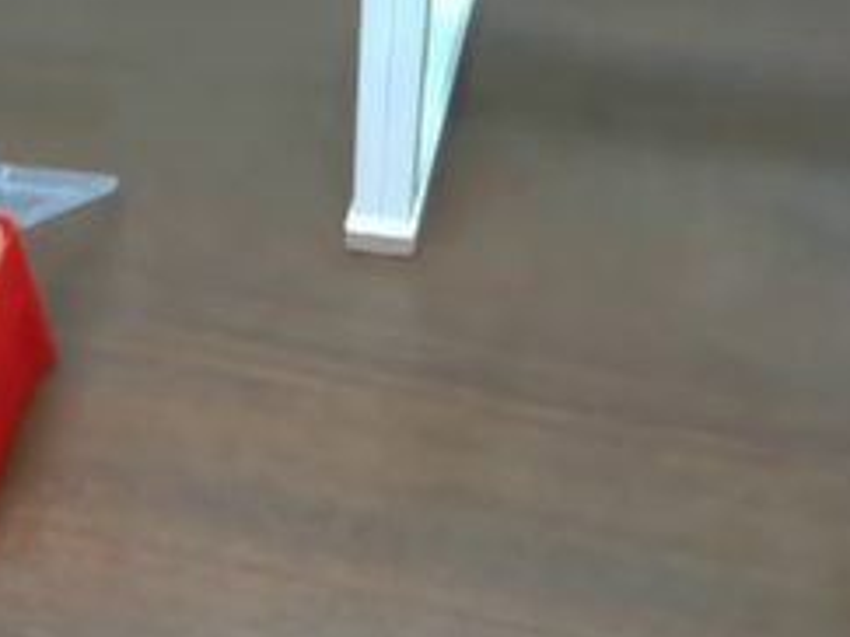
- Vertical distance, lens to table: 29.8 centimeters.
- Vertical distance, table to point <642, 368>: 0.0 centimeters.
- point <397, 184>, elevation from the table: 2.5 centimeters.
